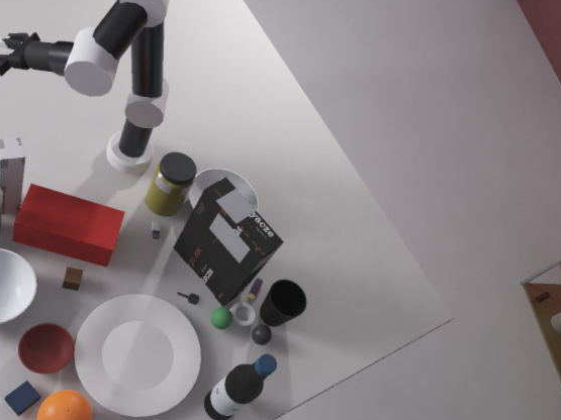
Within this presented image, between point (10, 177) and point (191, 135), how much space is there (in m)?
0.469

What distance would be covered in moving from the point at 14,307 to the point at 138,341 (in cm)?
22.1

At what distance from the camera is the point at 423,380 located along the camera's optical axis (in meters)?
2.152

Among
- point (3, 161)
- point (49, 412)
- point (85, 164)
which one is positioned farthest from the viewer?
point (85, 164)

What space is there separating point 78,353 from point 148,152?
17.94 inches

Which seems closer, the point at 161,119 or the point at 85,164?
the point at 161,119

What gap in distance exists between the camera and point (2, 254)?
3.321 ft

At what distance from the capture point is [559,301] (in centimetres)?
266.0

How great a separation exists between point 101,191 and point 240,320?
38.8cm

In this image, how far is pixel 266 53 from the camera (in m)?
1.652

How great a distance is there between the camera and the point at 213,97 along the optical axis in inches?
58.17

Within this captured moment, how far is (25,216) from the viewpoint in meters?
1.034

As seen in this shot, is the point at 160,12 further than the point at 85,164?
No

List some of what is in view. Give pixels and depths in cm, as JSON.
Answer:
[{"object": "block", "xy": [72, 279], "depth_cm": 105.0}, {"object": "box", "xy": [9, 172], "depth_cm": 99.2}, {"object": "cup", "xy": [284, 302], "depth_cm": 121.5}]

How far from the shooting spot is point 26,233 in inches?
41.23

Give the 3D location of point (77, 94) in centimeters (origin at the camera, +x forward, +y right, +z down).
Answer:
(131.2, -45.4, -25.8)

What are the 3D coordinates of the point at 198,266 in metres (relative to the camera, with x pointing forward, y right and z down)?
(1.166, -0.163, 0.111)

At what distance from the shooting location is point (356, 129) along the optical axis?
2.750 metres
